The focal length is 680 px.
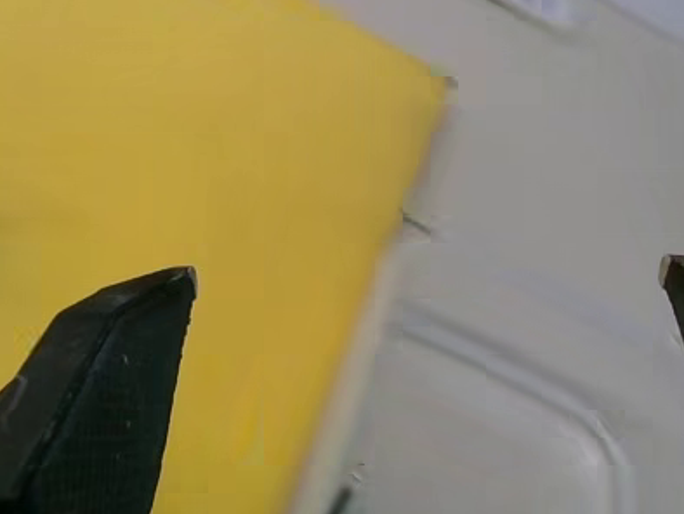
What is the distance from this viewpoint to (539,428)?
0.901 feet

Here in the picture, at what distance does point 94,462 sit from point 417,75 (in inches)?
14.04

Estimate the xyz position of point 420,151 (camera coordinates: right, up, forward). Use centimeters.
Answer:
(4.2, 5.5, 35.4)

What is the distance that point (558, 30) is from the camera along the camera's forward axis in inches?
20.58

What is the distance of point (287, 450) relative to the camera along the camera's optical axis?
222 millimetres

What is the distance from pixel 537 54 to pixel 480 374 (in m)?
0.298

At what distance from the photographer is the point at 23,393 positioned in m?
0.069

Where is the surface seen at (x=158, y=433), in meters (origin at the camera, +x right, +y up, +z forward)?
(-0.024, -0.023, 0.090)

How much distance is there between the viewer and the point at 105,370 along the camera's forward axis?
74 millimetres

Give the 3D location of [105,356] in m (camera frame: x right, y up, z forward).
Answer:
(-0.025, -0.011, 0.074)

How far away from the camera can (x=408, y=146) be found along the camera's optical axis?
0.352 meters

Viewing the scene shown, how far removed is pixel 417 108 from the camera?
0.375 metres

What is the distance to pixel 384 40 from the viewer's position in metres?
0.404

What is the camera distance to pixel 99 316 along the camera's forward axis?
7.8 centimetres
